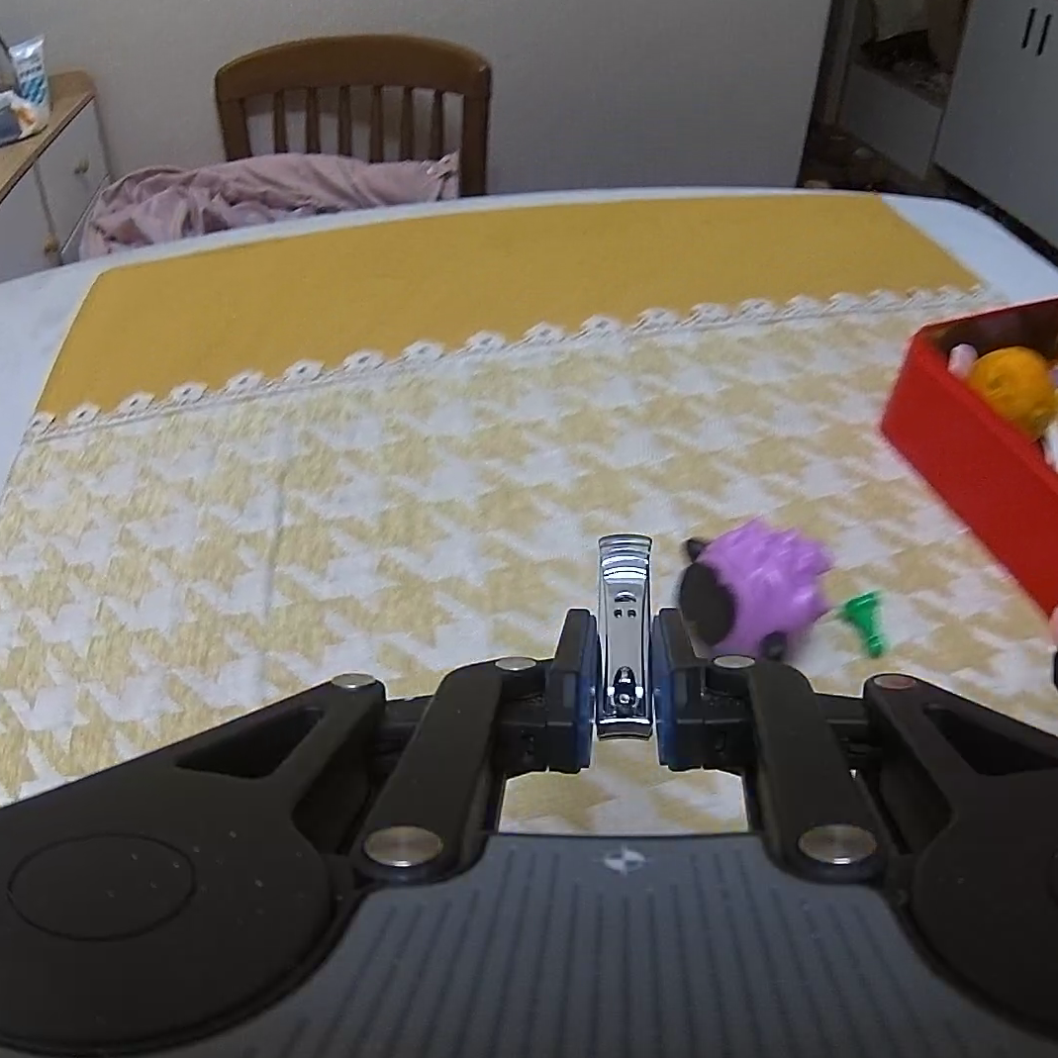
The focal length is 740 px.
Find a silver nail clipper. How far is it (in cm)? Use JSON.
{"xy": [625, 633], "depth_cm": 13.0}
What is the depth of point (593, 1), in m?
1.064
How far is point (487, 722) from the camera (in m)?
0.088
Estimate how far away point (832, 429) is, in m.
0.393
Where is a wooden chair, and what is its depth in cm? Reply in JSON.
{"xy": [355, 63], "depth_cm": 92.7}
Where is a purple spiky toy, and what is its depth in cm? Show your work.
Location: (753, 589)
Edge pixels: (679, 587), (822, 590)
Apparent size = √((822 - 679)² + (590 - 587)²) = 143 px
Real size ≈ 5.4 cm
Depth = focal length · real size / apparent size = 740 · 5.4 / 143 = 27.9 cm
